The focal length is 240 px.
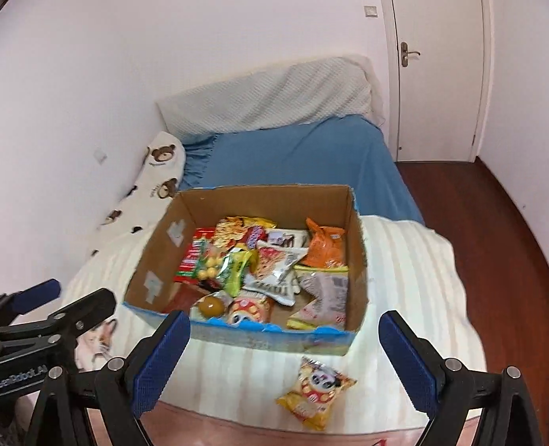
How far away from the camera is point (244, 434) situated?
0.238 metres

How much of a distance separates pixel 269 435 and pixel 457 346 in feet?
0.970

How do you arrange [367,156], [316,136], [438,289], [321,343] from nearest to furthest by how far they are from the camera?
[321,343] < [438,289] < [367,156] < [316,136]

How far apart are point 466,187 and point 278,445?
6.362 ft

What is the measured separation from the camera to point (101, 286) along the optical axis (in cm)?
43.3

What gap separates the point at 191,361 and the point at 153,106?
5.608 feet

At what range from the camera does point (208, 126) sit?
5.151ft

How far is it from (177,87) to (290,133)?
865 millimetres

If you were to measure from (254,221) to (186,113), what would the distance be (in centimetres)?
144.2

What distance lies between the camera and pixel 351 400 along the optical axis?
0.798 ft

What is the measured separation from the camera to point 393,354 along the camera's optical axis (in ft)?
0.277

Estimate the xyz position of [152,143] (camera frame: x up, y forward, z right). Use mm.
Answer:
(525, 1373, -783)

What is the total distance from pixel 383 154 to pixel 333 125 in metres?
0.421

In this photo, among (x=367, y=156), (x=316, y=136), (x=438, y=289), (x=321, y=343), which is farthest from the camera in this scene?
(x=316, y=136)

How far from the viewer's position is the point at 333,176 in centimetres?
103.5

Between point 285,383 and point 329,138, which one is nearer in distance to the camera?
point 285,383

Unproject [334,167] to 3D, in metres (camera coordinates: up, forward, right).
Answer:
(0.257, 1.077, 0.272)

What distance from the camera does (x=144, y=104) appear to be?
135.0 centimetres

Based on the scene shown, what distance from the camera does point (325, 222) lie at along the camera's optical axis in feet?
1.397

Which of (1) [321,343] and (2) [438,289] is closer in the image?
(1) [321,343]

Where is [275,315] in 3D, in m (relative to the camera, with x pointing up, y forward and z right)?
(-0.135, 0.341, 0.001)

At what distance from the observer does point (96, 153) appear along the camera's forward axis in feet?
3.289

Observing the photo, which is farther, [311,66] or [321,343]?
[311,66]
